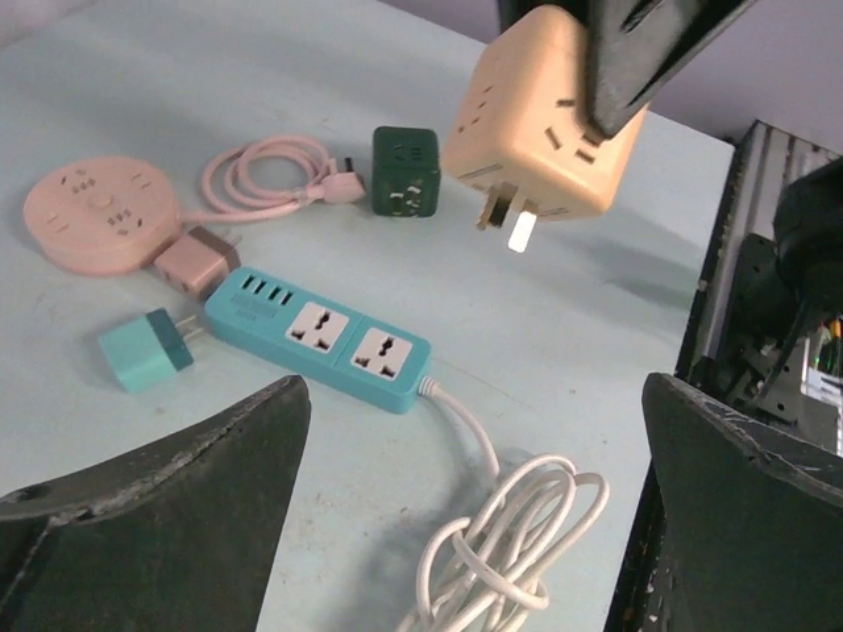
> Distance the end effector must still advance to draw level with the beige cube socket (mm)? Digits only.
82
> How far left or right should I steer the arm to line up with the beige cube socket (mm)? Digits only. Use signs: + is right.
16
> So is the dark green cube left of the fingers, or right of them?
left
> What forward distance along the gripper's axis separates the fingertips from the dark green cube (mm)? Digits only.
337
